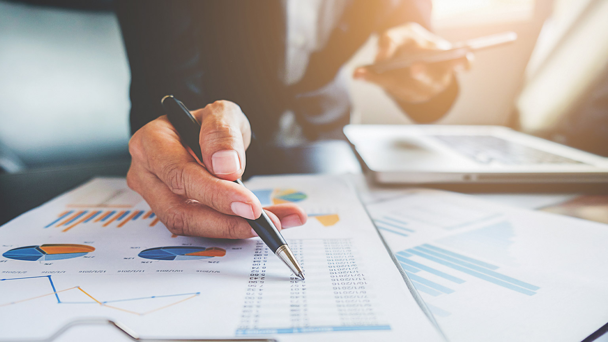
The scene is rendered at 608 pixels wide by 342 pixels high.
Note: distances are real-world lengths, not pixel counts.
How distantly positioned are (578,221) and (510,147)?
0.21m

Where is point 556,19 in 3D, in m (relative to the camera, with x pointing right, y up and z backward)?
(0.66, 0.39, -0.85)

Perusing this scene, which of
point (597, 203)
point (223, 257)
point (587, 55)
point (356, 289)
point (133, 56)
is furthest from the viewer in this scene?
point (587, 55)

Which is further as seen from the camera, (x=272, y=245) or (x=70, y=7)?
(x=70, y=7)

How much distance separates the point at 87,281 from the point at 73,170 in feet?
1.21

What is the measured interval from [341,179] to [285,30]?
1.08 feet

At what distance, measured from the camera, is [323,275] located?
223 mm

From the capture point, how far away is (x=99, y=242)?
0.89 ft

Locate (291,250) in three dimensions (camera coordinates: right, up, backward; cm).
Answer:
(-1, -6, -25)

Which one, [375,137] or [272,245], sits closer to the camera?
[272,245]

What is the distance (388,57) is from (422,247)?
1.61ft

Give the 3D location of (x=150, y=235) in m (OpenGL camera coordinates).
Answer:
(-0.13, -0.06, -0.29)

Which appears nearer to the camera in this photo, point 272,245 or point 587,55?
point 272,245

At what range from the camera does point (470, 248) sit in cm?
27

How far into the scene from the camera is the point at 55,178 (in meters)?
0.47

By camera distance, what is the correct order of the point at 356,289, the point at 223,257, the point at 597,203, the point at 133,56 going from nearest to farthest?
the point at 356,289, the point at 223,257, the point at 597,203, the point at 133,56

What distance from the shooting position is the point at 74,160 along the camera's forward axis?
700 millimetres

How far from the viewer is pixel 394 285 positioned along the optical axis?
0.21 metres

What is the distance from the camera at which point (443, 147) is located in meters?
0.50

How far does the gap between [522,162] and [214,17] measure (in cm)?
51

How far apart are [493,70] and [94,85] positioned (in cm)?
164

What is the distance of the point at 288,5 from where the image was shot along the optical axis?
61cm

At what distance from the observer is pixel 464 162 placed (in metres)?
0.43
